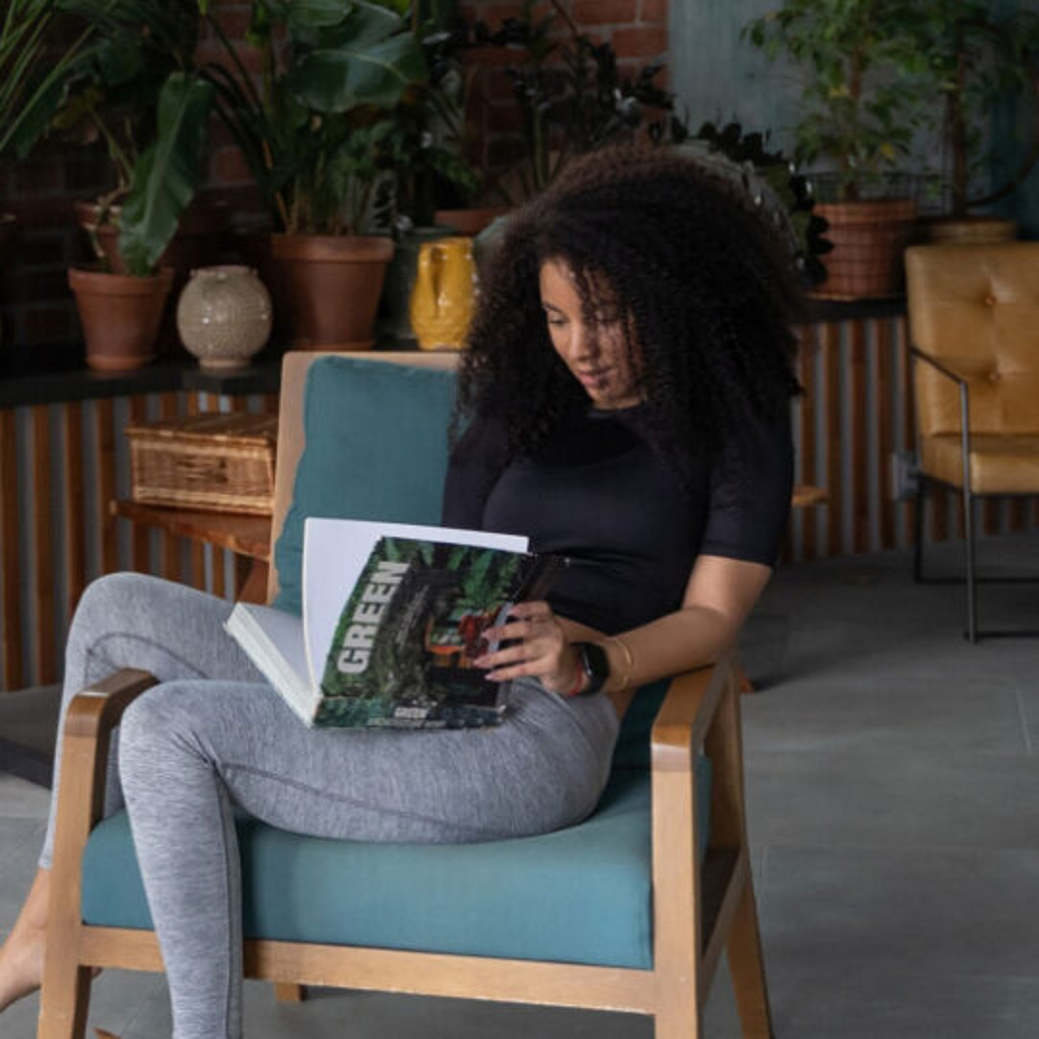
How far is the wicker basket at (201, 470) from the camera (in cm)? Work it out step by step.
Edge pixels: (129, 461), (274, 461)
Actual span ~ 26.8 cm
Apparent span = 274 - 129 = 145 px
Focal length ~ 2070 px
Distance = focal length * actual span / apparent span = 2070 * 26.8 / 145 = 382.6 cm
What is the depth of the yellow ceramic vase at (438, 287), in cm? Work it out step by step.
Edge pixels: (442, 238), (442, 351)
Actual span ~ 25.3 cm
Apparent span = 351 - 238 = 113 px
Distance = focal length * actual span / apparent span = 2070 * 25.3 / 113 = 463.5 cm
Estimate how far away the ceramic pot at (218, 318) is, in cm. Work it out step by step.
Edge pixels: (224, 265), (224, 371)
Actual span ~ 23.0 cm
Apparent span = 371 - 265 = 106 px
Distance = focal length * actual span / apparent span = 2070 * 23.0 / 106 = 449.2 cm
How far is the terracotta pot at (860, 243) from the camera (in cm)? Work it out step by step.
Edge pixels: (866, 199), (866, 299)
Actual span ~ 26.3 cm
Apparent span = 299 - 199 = 100 px
Distance = focal length * actual span / apparent span = 2070 * 26.3 / 100 = 544.4 cm
